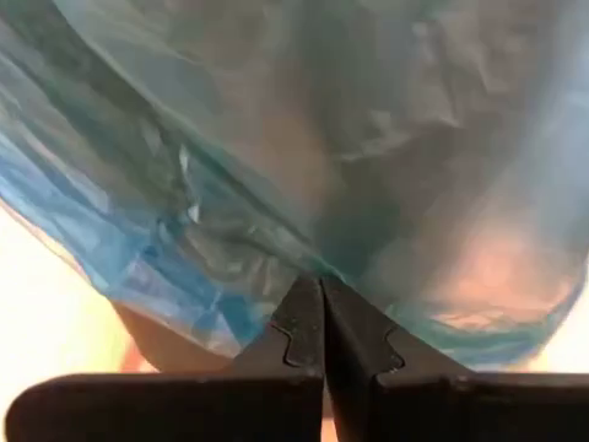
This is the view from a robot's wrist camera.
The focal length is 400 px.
Q: Point (16, 372) — depth? No need to be exact. Don't use digits.
A: two hundred eleven millimetres
Q: Point (307, 321) — depth? No need to be exact. Don't use digits.
A: seventy-five millimetres
Q: Point (134, 357) — depth? No need to be exact. Don't use digits.
A: two hundred twenty-two millimetres
Q: Point (567, 416) — depth? No need to be exact. Don't use digits.
A: thirty-seven millimetres
Q: Point (43, 355) — depth? No need to be exact. Don't use digits.
A: two hundred twenty-one millimetres
Q: Point (6, 367) — depth? No need to be exact. Don't use digits.
A: two hundred thirteen millimetres
